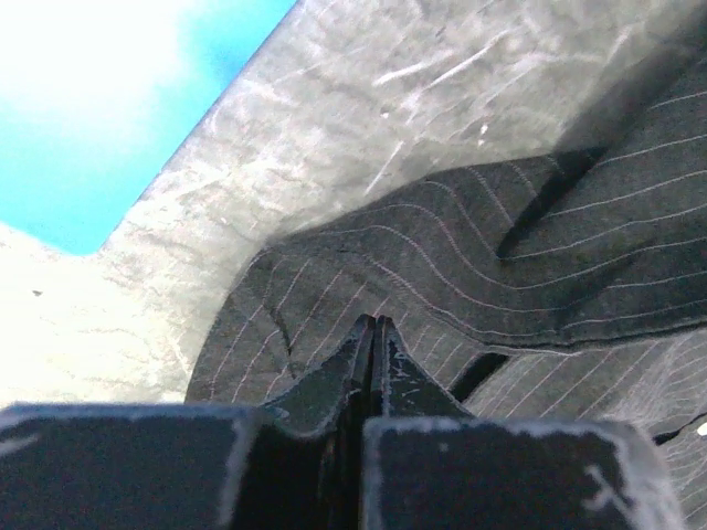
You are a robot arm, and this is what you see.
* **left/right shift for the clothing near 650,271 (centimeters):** right 8.2
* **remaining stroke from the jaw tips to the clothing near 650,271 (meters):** 0.010
